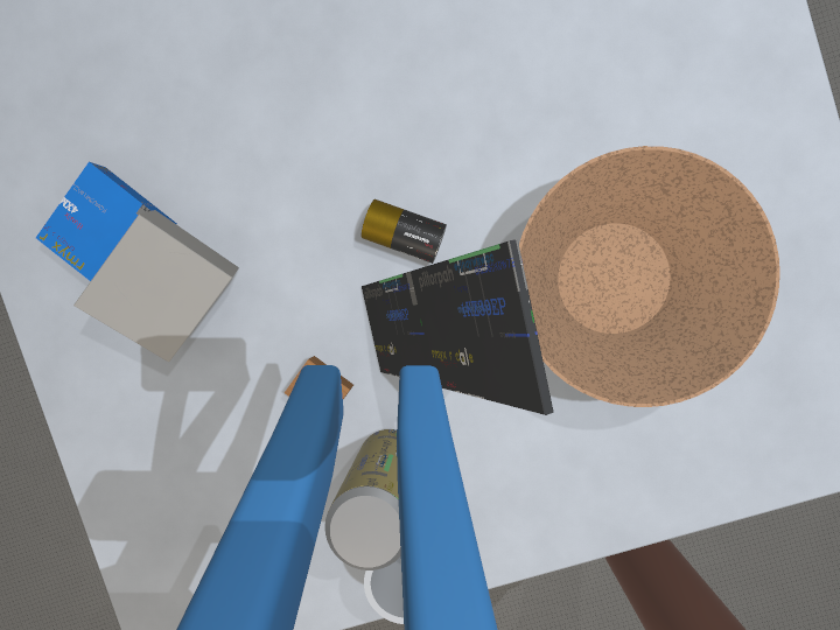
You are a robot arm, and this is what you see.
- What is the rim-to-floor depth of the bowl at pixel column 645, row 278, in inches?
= 2.7
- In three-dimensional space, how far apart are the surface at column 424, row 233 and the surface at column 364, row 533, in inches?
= 8.5
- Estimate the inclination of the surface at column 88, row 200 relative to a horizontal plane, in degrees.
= 0
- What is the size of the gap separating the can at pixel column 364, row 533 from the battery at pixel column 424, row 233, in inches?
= 5.6
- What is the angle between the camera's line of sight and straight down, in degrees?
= 5
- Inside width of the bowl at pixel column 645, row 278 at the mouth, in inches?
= 6.8
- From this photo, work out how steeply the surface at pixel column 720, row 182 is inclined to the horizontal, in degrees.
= 61
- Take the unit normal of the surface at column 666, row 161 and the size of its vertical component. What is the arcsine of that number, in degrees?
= 30
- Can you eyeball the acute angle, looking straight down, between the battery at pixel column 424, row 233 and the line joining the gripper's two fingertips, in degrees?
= 19
